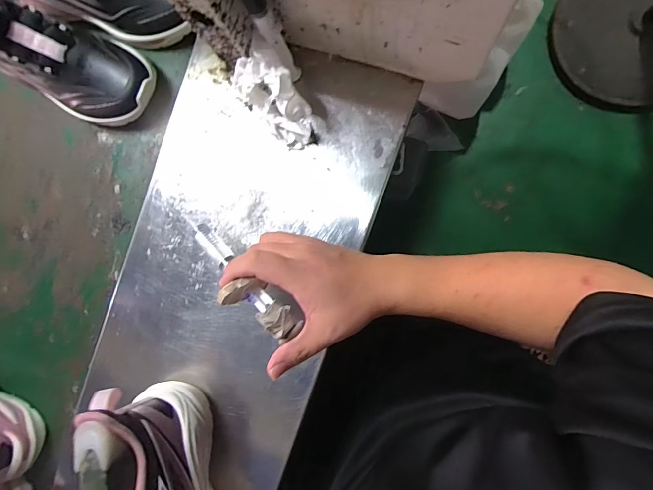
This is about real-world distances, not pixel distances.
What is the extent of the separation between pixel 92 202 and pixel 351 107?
32.1 centimetres

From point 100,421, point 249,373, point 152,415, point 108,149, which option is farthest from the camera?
point 108,149

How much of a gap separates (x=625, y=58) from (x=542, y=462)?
112.3 cm

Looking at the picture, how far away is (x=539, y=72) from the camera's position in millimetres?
991

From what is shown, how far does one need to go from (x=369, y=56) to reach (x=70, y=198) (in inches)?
14.50

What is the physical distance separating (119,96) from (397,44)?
28.8 cm

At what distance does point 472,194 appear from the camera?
1044mm

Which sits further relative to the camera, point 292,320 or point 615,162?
point 615,162

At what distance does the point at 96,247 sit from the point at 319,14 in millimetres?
350

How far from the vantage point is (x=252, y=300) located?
0.312m

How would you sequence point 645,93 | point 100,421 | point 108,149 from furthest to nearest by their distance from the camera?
point 645,93
point 108,149
point 100,421

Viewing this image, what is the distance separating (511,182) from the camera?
1.037 meters

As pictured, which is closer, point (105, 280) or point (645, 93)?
point (105, 280)

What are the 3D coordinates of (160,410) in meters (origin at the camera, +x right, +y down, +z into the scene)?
(-0.148, 0.147, 0.336)

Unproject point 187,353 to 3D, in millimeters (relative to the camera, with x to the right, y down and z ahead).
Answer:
(-144, 113, 392)

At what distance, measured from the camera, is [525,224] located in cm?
103.8

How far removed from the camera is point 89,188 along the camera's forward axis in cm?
44.4

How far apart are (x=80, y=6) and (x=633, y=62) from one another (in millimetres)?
1164

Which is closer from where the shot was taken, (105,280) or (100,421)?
(100,421)

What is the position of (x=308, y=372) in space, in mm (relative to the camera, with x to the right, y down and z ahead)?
(-17, 127, 373)

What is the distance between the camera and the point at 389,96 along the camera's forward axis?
36.2cm

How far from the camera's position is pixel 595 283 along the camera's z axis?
296 millimetres

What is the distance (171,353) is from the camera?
393 millimetres
